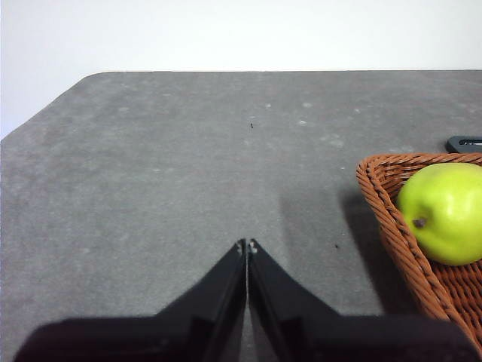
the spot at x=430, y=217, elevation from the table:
6.4 cm.
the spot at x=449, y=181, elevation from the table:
8.2 cm.
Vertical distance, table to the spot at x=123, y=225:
0.0 cm.
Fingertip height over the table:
12.1 cm.
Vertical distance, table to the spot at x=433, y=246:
4.7 cm.
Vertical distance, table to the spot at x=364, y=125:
0.0 cm.
